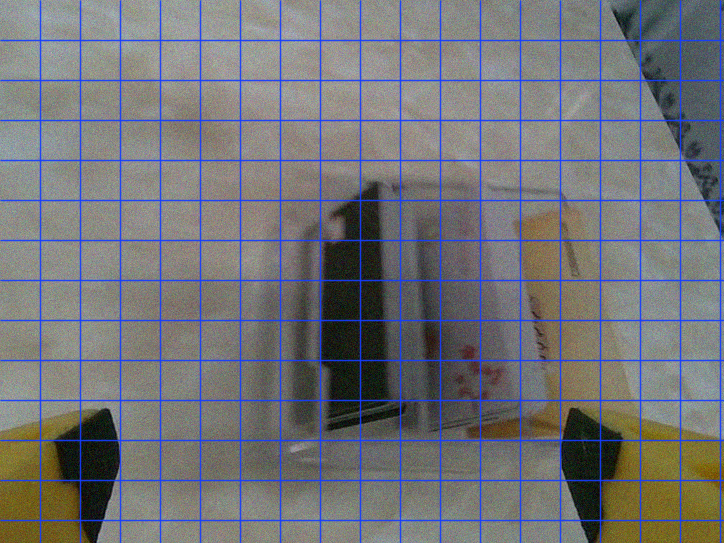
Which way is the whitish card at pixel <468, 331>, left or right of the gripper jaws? Right.
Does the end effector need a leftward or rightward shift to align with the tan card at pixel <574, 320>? Right.
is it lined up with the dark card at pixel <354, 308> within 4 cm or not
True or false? True.
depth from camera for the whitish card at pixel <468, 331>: 17 cm.
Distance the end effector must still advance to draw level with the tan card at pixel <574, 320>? 8 cm.
